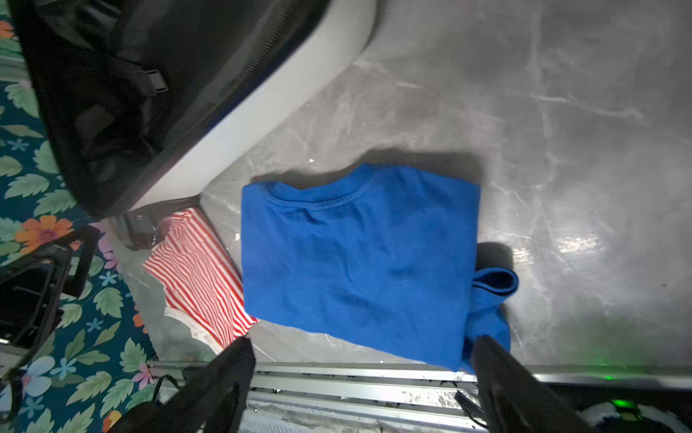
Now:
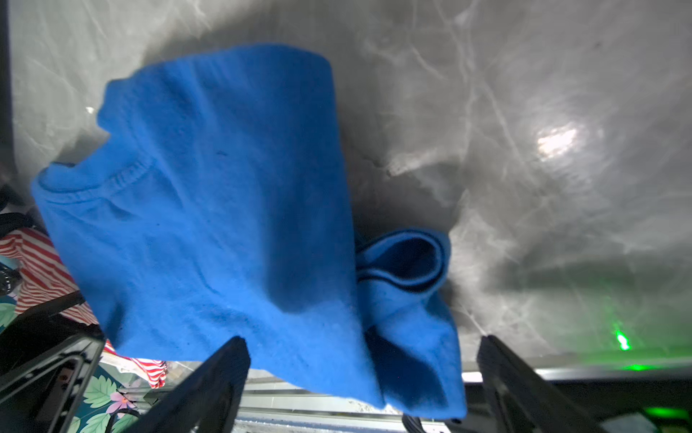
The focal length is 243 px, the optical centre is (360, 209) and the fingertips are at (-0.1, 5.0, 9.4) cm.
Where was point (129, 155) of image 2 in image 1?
[342, 192]
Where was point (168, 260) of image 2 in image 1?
[325, 253]
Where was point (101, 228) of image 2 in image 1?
[288, 224]
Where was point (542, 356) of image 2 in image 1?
[555, 364]
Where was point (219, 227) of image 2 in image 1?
[395, 242]
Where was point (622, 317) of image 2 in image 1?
[602, 343]
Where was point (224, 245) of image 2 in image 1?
[392, 251]
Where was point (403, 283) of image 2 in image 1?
[493, 290]
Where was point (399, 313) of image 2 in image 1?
[481, 311]
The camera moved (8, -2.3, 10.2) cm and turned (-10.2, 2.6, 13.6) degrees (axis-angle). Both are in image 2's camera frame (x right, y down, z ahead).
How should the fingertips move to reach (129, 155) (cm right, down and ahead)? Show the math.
Match in image 1: (342, 192)
Lens distortion: small
Corrected for the turn = (342, 192) rotated by (10.2, -2.6, -13.6) degrees = (321, 154)
Parallax in x = 321 − 129 = 192 px
Pixels from centre = 321 − 360 = -39 px
Depth = (focal length × move right − pixels from centre × move ahead) ÷ parallax = (243 × 8 − (-39) × 10.2) ÷ 192 = (1944 − (-397.8)) ÷ 192 = 2341.8 ÷ 192 = 12.2 cm
Right of the camera ≈ -11.7 cm
Down from the camera ≈ -2.6 cm
From the fingertips = (right, down, depth) − fingertips = (-11.7, -2.6, 12.2) − (-0.1, 5.0, 9.4) = (-11.6, -7.6, 2.8) cm
Between the fingers? no
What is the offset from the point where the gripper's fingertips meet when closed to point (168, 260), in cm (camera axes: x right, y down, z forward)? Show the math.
Match in image 1: (325, 253)
Lens distortion: small
Corrected for the turn = (325, 253) rotated by (10.2, -2.6, -13.6) degrees = (321, 218)
Parallax in x = 321 − 168 = 153 px
Pixels from centre = 321 − 360 = -39 px
Depth = (focal length × move right − pixels from centre × move ahead) ÷ parallax = (243 × 8 − (-39) × 10.2) ÷ 153 = (1944 − (-397.8)) ÷ 153 = 2341.8 ÷ 153 = 15.3 cm
Right of the camera ≈ -12.2 cm
Down from the camera ≈ 3.0 cm
From the fingertips = (right, down, depth) − fingertips = (-12.2, 3.0, 15.3) − (-0.1, 5.0, 9.4) = (-12.1, -2.0, 5.9) cm
Between the fingers? no
